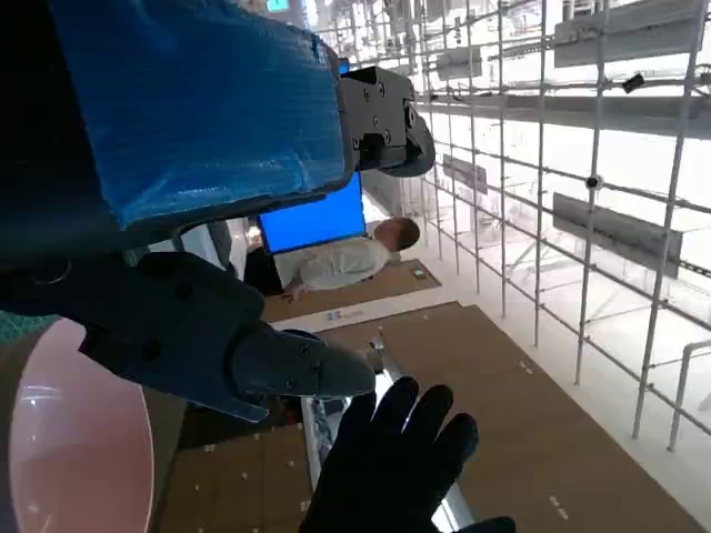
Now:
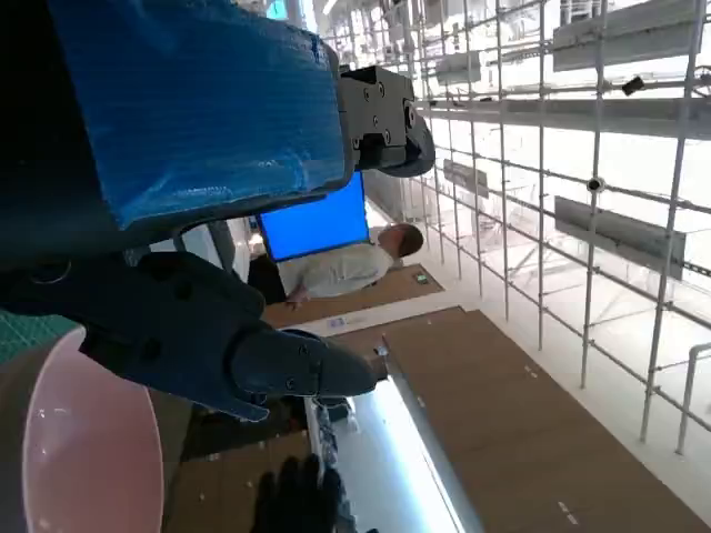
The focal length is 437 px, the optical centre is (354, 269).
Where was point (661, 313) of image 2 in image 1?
[656, 311]
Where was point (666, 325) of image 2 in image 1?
[660, 323]
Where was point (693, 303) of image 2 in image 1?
[689, 302]
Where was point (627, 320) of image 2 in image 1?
[622, 317]
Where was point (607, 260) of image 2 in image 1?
[603, 257]
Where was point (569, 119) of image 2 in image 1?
[569, 116]
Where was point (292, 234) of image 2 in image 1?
[289, 228]
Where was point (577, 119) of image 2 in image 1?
[577, 116]
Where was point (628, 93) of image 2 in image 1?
[628, 91]
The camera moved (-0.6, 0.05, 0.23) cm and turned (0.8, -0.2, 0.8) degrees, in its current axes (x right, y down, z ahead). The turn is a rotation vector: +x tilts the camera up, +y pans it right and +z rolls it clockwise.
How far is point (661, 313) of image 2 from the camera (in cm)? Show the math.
Match in image 1: (656, 311)
Lens distortion: small
Corrected for the turn = (656, 311) rotated by (-0.8, 0.2, -0.8) degrees = (659, 313)
Parallax in x = 659 - 661 = -2 px, too small to triangulate
Depth by eye ~ 268.8 cm
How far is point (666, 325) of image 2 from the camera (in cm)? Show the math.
Match in image 1: (660, 323)
Lens distortion: small
Corrected for the turn = (660, 323) rotated by (-0.8, 0.2, -0.8) degrees = (664, 325)
Parallax in x = 664 - 666 = -2 px, too small to triangulate
Depth by eye ~ 269.5 cm
